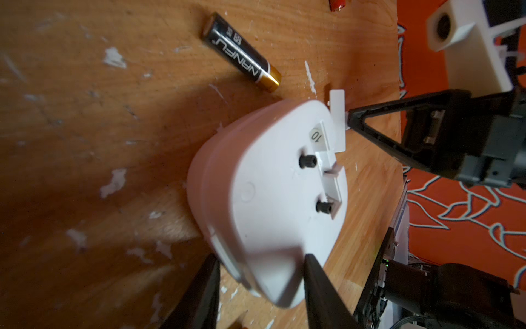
Horizontally speaking, is the black-and-gold AA battery near (222, 37) right of the tool tip?
=> no
What is the depth gap between the gripper fingertips and the black-and-gold AA battery near (222, 37), along the approach direction only? Report lengths in mm.
=> 42 mm
Would the jaws have to travel up or down in the wrist-cam image to be aimed directly at the black-and-gold AA battery near (222, 37)?
=> up
